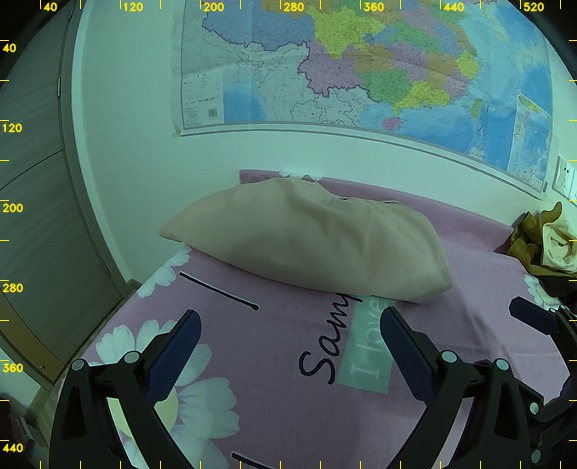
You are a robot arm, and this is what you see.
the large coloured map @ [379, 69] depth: 26 centimeters.
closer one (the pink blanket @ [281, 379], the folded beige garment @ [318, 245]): The pink blanket.
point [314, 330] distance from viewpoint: 18 centimeters.
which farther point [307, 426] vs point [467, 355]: Point [467, 355].
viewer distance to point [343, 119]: 34 centimeters.
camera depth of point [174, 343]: 8 centimeters.
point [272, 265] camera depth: 23 centimeters.
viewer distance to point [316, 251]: 21 centimeters.
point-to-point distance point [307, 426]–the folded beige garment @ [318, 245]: 16 centimeters.
